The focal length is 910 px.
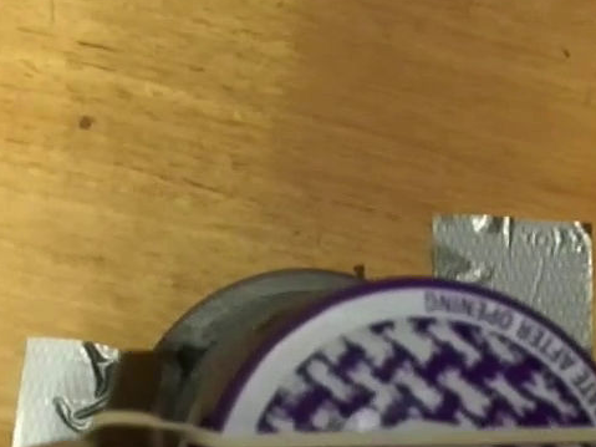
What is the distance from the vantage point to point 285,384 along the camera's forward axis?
0.125 m

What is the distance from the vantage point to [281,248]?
26.8 centimetres

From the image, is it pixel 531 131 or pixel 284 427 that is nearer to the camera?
pixel 284 427

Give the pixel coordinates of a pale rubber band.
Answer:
(421, 440)

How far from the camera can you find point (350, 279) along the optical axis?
0.266 metres

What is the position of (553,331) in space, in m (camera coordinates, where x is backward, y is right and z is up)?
(-0.131, 0.036, -0.015)

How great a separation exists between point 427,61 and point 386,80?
14mm

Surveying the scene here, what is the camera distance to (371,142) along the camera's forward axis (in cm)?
27.6

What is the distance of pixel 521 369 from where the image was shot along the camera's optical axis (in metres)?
0.129

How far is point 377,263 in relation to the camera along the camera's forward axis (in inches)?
10.66

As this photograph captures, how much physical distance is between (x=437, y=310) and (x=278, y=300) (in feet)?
0.430

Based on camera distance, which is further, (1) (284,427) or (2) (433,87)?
(2) (433,87)

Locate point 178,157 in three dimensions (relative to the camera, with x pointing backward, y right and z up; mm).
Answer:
(-268, -35, 19)

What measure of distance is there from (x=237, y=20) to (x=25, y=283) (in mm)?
101

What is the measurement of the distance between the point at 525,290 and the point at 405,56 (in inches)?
3.11

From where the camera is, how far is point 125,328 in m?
0.258

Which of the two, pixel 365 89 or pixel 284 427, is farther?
pixel 365 89

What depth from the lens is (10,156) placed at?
0.262m
